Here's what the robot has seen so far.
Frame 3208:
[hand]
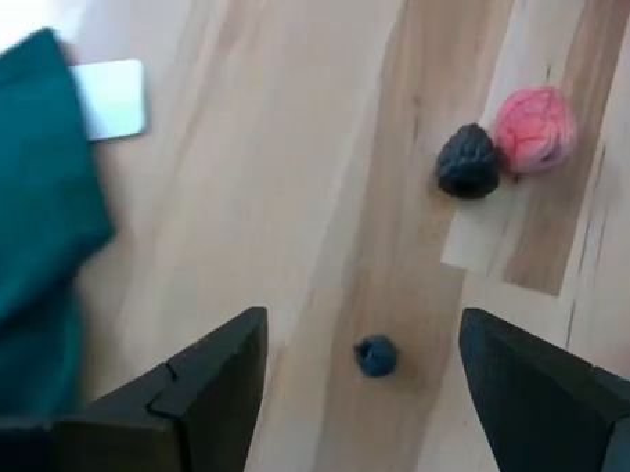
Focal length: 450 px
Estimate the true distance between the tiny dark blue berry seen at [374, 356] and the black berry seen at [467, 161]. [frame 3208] 7.6 centimetres
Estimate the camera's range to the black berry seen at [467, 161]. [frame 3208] 15.6 centimetres
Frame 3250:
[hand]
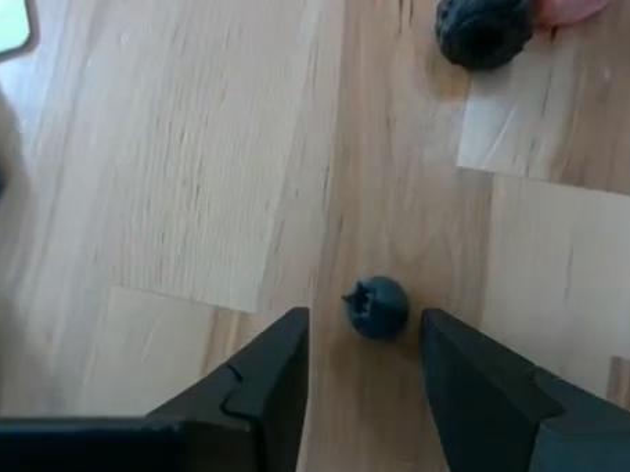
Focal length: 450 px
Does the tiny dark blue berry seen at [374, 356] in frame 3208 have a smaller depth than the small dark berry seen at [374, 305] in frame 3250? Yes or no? no
